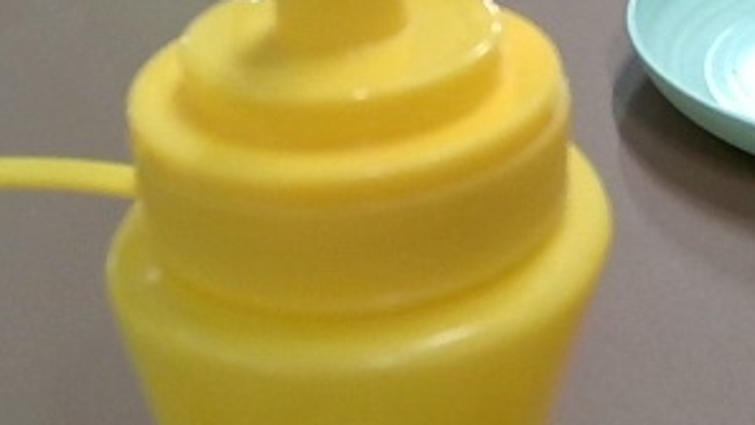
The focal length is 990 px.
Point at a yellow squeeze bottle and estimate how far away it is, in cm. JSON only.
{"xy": [362, 245], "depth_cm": 7.0}
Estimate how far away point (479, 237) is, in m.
0.074
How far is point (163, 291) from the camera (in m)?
0.075
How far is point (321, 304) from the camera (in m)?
0.071
